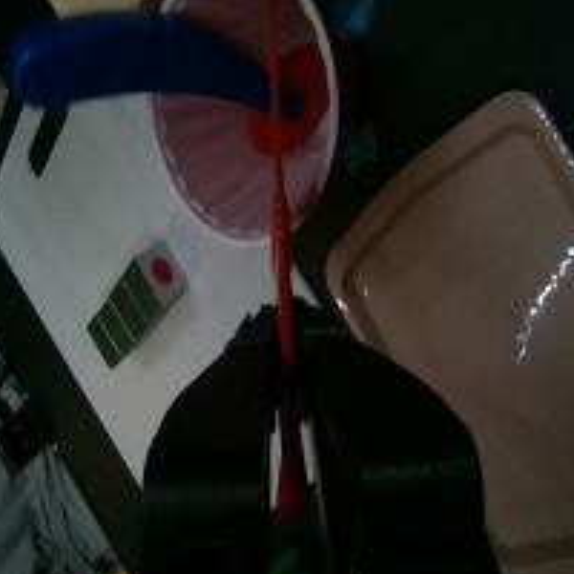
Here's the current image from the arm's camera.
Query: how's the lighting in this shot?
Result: dim, pretty underexposed
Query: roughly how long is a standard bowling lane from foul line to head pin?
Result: 60 feet, about 18.3 m
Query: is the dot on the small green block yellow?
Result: No, the dot on that block is red.
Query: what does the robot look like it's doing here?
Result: It seems to be holding a thin red stick-like item near a pink ribbed container, maybe to put it in or take it out.
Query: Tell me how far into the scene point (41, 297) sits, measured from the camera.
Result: 45.0 centimetres
